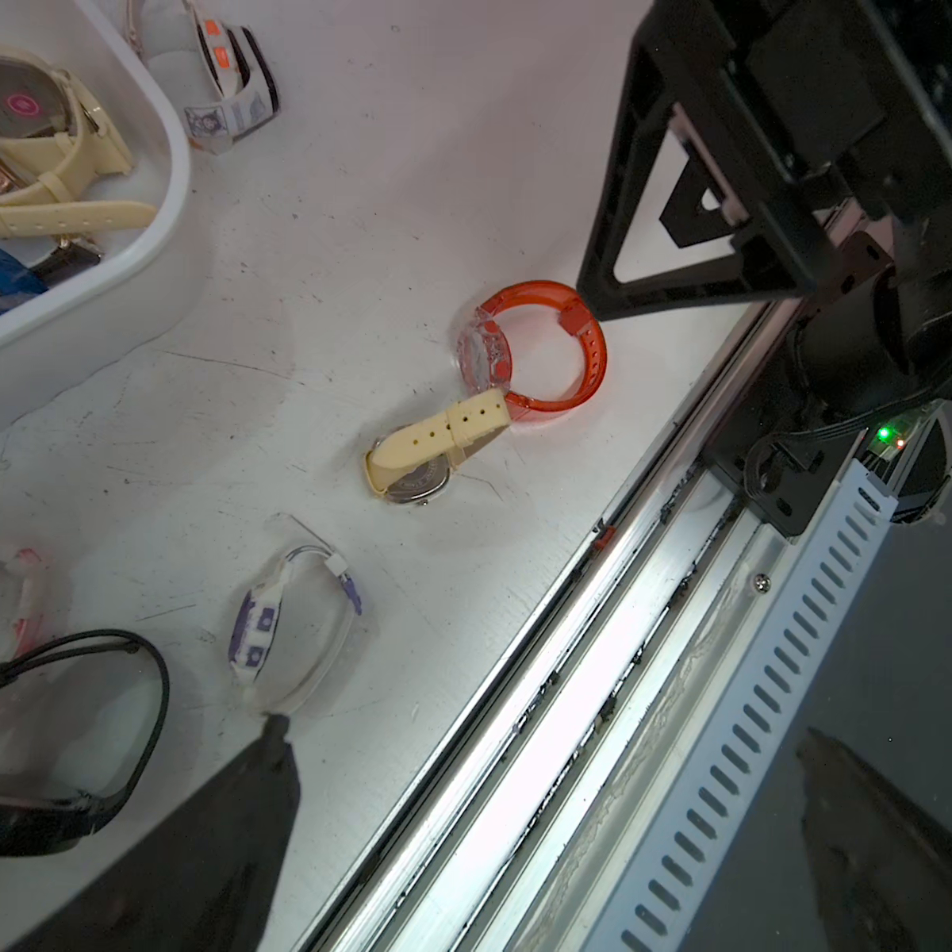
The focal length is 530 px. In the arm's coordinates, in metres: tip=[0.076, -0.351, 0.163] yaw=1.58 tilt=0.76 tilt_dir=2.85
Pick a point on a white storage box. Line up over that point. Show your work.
White storage box: pixel (22, 374)
Where the gripper would land: (446, 677)
Gap right in the image: about -0.155 m
Gap up in the image: about 0.101 m
Image right, in the arm's axes = (cos(yaw), sin(yaw)) = (cos(1.58), sin(1.58)) = (-0.009, 1.000)
Image up, in the arm's axes = (-sin(yaw), cos(yaw)) = (-1.000, -0.009)
Move = gap right * image right + gap up * image up = -0.155 * (-0.009, 1.000) + 0.101 * (-1.000, -0.009) = (-0.100, -0.156) m
New position = tip + move = (0.076, -0.351) + (-0.100, -0.156) = (-0.024, -0.507) m
Length of the move = sqrt((-0.100)^2 + (-0.156)^2) = 0.185 m
Already lined up (within 0.02 m)? 0.185 >= 0.02, so no
